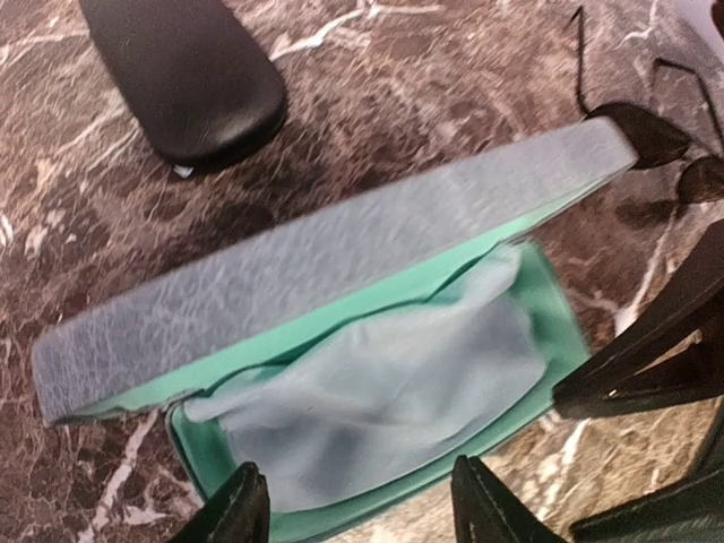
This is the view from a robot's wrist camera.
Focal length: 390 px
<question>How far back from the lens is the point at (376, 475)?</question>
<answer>approximately 13.5 centimetres</answer>
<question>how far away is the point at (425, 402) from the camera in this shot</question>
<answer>approximately 13.9 centimetres</answer>
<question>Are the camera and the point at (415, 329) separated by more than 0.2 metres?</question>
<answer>no</answer>
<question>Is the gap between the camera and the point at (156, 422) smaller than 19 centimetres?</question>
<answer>yes</answer>
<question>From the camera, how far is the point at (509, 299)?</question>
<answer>approximately 15.3 centimetres</answer>
